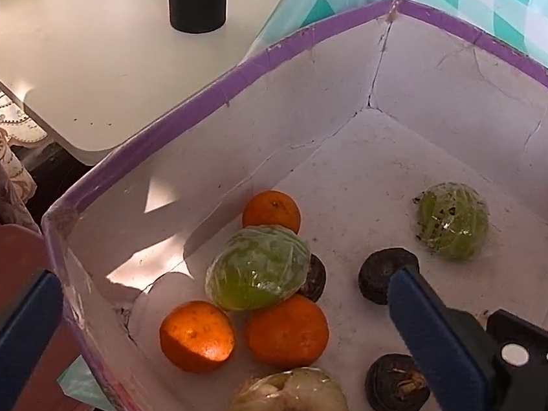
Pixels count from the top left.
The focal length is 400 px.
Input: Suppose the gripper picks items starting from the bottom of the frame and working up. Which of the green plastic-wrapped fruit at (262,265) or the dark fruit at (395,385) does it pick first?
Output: The dark fruit.
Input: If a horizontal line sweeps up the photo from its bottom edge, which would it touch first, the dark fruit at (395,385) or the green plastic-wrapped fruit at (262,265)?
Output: The dark fruit.
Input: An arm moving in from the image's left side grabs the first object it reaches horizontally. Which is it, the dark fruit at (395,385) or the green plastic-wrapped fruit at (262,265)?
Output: The green plastic-wrapped fruit.
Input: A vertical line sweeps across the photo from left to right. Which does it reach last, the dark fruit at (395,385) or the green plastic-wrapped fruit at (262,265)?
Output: The dark fruit.
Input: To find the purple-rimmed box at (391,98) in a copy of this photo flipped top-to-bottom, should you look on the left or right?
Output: Right.
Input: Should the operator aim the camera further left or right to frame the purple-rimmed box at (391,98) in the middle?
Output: Right.
